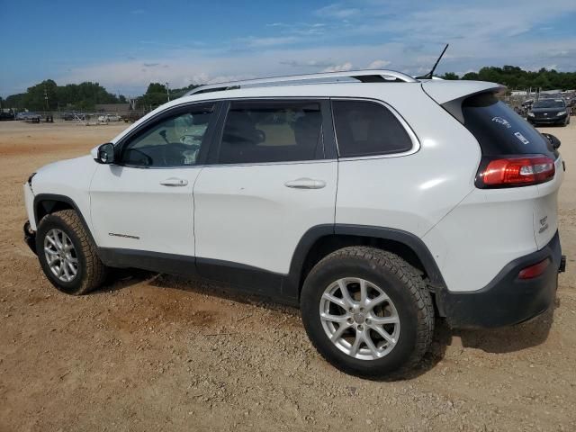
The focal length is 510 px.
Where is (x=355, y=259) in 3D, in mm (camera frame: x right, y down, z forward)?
(397, 258, 3010)

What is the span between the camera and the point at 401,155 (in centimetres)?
292

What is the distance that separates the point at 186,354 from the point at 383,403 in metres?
1.42

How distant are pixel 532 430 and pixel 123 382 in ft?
7.86

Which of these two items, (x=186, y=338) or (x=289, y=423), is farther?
(x=186, y=338)

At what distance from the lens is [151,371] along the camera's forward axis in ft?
11.0

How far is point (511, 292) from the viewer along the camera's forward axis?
2760mm

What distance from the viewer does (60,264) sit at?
466 centimetres

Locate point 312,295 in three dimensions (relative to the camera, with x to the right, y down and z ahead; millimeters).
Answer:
(156, 501, 3197)

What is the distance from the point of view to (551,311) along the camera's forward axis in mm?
3984

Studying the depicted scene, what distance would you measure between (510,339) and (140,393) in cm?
253

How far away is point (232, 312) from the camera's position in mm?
4199

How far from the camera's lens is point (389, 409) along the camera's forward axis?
290 cm

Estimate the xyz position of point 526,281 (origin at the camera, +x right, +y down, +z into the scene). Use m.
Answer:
(1.29, 0.35, 2.77)

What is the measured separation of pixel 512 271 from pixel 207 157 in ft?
7.04

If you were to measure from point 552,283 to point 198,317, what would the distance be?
259 centimetres

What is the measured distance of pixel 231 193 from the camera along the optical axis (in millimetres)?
3441

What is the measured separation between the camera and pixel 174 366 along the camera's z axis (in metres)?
3.41

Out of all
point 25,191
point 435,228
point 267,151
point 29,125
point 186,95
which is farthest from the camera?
point 29,125

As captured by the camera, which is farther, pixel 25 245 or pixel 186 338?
pixel 25 245

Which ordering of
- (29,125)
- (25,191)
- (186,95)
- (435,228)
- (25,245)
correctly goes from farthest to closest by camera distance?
1. (29,125)
2. (25,245)
3. (25,191)
4. (186,95)
5. (435,228)

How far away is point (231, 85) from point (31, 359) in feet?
8.03

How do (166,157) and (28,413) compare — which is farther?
(166,157)
